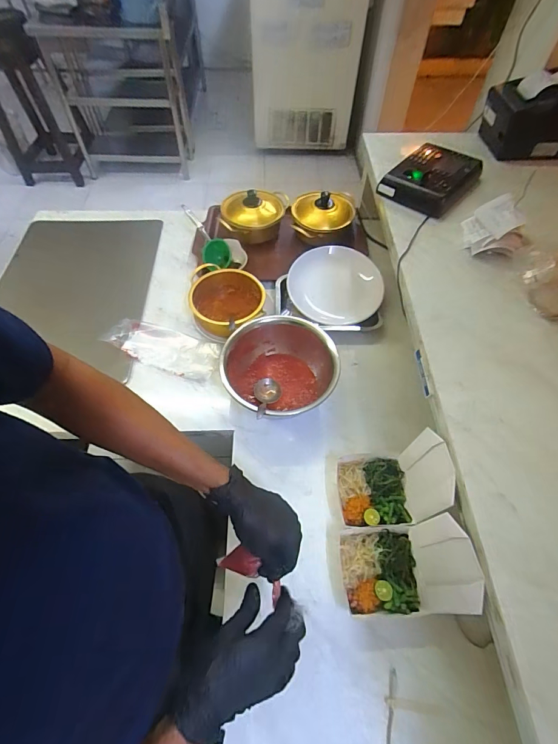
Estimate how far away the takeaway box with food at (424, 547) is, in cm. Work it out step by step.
Opposite edges: (328, 563), (479, 564)
Physical size ~ 22.9 cm
Size in pixels = sqrt((479 - 328)**2 + (564 - 563)**2) = 151 px
Focal length ~ 370 px
Depth = focal length * physical size / size in pixels = 370 * 22.9 / 151 = 56.1 cm
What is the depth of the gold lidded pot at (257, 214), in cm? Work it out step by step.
Opposite edges: (219, 208), (287, 208)
Physical size ~ 19.5 cm
Size in pixels = 287 - 219 = 68 px
Depth = focal length * physical size / size in pixels = 370 * 19.5 / 68 = 106.1 cm
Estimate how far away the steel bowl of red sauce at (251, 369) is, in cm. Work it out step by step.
Opposite edges: (219, 366), (340, 366)
Physical size ~ 25.6 cm
Size in pixels = 340 - 219 = 121 px
Depth = focal length * physical size / size in pixels = 370 * 25.6 / 121 = 78.3 cm
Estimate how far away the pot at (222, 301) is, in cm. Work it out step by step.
Opposite edges: (187, 300), (265, 300)
Physical size ~ 18.6 cm
Size in pixels = 265 - 187 = 78 px
Depth = focal length * physical size / size in pixels = 370 * 18.6 / 78 = 88.2 cm
